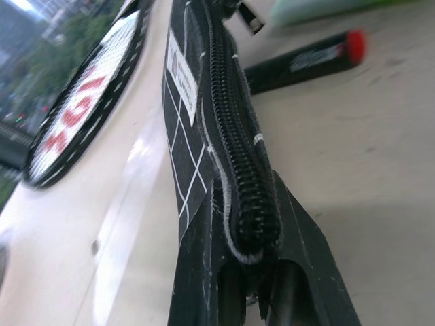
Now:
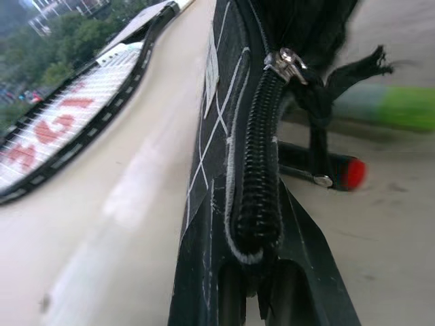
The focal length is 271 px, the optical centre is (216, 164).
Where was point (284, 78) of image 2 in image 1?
moved
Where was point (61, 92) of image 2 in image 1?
[78, 81]
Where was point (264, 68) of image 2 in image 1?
moved
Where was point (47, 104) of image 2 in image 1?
[68, 95]
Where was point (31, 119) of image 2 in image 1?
[58, 112]
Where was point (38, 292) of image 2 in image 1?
[87, 241]
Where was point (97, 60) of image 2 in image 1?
[101, 42]
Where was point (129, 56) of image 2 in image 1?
[128, 28]
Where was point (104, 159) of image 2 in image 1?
[122, 124]
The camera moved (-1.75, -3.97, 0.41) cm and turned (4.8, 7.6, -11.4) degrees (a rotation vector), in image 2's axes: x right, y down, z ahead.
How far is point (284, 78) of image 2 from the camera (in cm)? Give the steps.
Same point in image 1: it moved, so can't triangulate
Depth ≈ 7.8 cm
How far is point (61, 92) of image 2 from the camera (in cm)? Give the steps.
Same point in image 1: (78, 81)
Lens distortion: small
Without the rotation = (78, 81) rotated by (-4.8, -7.6, 11.4) degrees = (53, 70)
Disparity in y = 70 - 92 = -22 px
Pixels from centre = 70 - 164 = -94 px
Depth = (focal length × move down - pixels from centre × move ahead) / disparity = (271 × (-3.97) - (-94) × 0.41) / (-22) = (-1075.87 - (-38.54)) / (-22) = -1037.33 / (-22) = 47.2 cm
